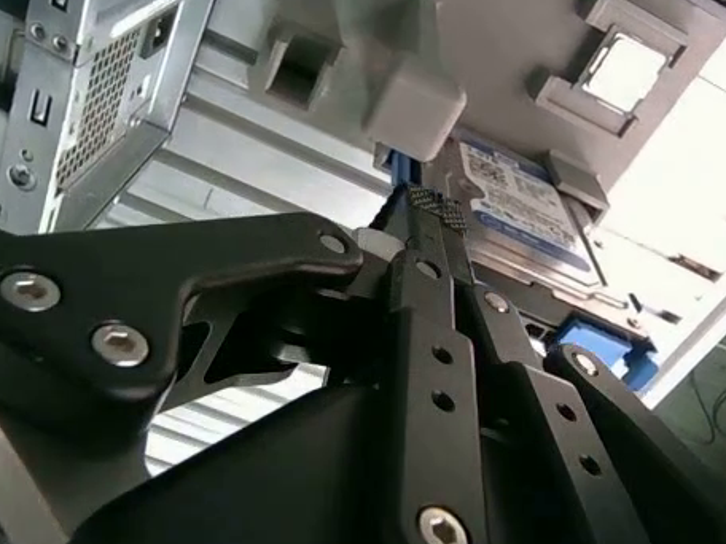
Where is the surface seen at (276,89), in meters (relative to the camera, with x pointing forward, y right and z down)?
(0.318, -0.044, -0.092)

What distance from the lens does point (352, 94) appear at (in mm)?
354

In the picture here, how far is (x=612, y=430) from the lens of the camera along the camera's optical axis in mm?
105

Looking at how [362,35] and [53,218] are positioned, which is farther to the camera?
[362,35]

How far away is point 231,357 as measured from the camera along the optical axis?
0.106 m

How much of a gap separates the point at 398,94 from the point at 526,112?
0.163 metres

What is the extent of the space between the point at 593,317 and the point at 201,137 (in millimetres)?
251

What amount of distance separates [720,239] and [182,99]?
0.342 m

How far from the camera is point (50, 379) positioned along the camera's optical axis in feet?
0.219

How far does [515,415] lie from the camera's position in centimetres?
9.6

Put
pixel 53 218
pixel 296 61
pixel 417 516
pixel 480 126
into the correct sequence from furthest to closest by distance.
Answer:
pixel 480 126 > pixel 296 61 > pixel 53 218 > pixel 417 516

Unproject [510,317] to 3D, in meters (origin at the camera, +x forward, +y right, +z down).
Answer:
(0.123, 0.029, 0.009)

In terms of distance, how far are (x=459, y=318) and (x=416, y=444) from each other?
2.06 inches

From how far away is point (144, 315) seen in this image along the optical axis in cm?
7.8

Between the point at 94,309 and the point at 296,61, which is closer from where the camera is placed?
the point at 94,309

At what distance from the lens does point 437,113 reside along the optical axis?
213 millimetres

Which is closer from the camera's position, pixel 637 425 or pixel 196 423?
pixel 637 425

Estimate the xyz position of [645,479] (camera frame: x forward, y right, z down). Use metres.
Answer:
(0.098, 0.044, 0.033)

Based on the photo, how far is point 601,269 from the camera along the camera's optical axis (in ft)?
0.912

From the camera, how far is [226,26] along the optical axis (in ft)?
1.125

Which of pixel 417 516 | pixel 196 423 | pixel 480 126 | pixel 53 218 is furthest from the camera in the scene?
pixel 196 423

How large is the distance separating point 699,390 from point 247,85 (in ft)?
5.054

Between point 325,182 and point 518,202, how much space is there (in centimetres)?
13.7
